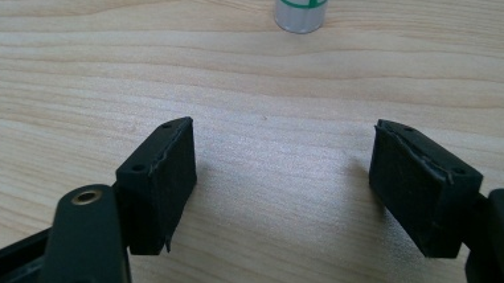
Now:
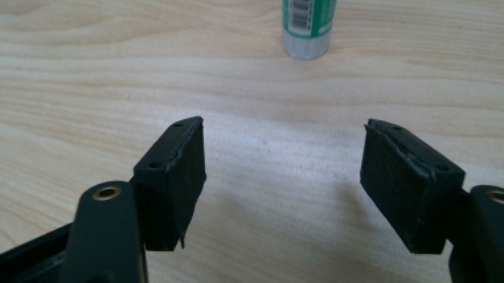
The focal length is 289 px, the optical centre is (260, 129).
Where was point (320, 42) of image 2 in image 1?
[317, 15]
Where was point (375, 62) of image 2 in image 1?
[371, 36]
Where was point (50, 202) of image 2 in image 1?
[13, 194]
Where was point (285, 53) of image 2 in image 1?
[278, 27]
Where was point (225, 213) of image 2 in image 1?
[225, 195]
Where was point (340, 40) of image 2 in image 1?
[334, 14]
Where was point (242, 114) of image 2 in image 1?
[237, 89]
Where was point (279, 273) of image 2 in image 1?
[291, 256]
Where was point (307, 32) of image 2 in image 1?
[305, 1]
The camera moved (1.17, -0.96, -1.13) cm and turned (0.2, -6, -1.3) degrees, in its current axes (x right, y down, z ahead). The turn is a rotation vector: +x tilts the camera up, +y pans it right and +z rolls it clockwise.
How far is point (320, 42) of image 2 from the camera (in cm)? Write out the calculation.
Match in image 1: (317, 15)
Lens distortion: small
Corrected for the turn = (317, 15) rotated by (-0.2, 6, 1.3) degrees = (352, 15)
Shift in x = 352 - 320 = 32 px
Pixels from centre = 352 - 260 = 92 px
Depth = (focal length × move right - pixels from centre × move ahead) / shift = (289 × 1.17 - 92 × (-1.13)) / 32 = (338.13 - (-103.96)) / 32 = 442.09 / 32 = 13.8 cm
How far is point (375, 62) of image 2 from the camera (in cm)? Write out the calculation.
Match in image 1: (371, 36)
Lens distortion: small
Corrected for the turn = (371, 36) rotated by (-0.2, 6, 1.3) degrees = (409, 36)
Shift in x = 409 - 375 = 34 px
Pixels from centre = 409 - 260 = 149 px
Depth = (focal length × move right - pixels from centre × move ahead) / shift = (289 × 1.17 - 149 × (-1.13)) / 34 = (338.13 - (-168.37)) / 34 = 506.5 / 34 = 14.9 cm
